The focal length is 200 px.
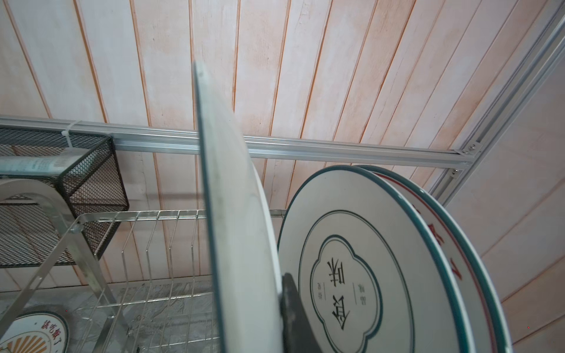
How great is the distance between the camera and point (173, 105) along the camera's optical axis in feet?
1.116

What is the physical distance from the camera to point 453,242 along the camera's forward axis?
107 millimetres

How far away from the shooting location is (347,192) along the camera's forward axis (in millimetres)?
163

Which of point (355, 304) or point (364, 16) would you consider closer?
point (355, 304)

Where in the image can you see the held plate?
(237, 229)

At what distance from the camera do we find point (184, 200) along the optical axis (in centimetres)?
43.7

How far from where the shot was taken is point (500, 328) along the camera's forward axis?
0.291 feet

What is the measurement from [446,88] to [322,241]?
1.447 feet

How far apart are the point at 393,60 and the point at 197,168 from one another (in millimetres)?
426

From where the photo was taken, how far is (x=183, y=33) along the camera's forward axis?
29.5cm

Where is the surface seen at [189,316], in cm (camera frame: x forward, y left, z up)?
(45.1, 18.0, -30.7)

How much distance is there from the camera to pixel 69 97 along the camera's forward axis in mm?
306

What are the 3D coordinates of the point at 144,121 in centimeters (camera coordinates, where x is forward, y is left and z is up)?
(34.4, 21.6, 8.5)

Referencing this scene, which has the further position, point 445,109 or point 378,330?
point 445,109

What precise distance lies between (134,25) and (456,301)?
41.9 centimetres

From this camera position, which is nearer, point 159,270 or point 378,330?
point 378,330

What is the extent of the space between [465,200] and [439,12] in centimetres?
41.6

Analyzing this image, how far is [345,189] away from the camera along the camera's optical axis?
6.49 inches
